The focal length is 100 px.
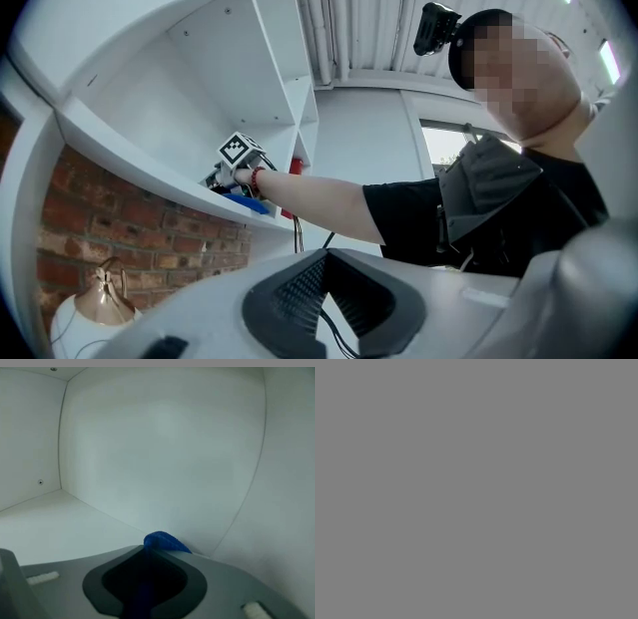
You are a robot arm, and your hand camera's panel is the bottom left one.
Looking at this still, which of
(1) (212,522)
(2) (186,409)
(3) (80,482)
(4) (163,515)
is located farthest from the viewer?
(3) (80,482)

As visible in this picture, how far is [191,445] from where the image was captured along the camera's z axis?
100 mm

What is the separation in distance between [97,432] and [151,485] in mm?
126

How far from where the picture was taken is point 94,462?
14.9 centimetres

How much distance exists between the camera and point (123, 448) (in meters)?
0.125

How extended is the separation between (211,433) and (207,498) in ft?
0.225

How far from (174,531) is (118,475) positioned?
114 millimetres

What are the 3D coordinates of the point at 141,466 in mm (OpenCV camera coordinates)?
(-19, -35, 124)

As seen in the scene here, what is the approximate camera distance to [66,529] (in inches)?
4.63

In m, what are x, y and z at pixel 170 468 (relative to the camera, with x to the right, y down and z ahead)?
(0.016, -0.028, 0.113)

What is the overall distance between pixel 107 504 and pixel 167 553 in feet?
0.433

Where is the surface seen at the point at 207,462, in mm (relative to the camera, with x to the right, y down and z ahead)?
(53, -33, 98)

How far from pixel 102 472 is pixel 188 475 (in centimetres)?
13.1

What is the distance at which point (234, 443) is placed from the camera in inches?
3.31

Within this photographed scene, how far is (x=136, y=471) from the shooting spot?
128 millimetres

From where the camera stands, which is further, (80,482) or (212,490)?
(80,482)

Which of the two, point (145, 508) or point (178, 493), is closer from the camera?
point (178, 493)

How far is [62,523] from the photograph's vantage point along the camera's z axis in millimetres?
123

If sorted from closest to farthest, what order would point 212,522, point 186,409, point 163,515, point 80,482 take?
point 186,409 → point 212,522 → point 163,515 → point 80,482

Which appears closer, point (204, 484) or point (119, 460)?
point (204, 484)

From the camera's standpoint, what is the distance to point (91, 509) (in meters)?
0.175

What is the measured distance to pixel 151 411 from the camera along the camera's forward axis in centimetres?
10.1

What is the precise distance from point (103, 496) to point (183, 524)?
0.139 m
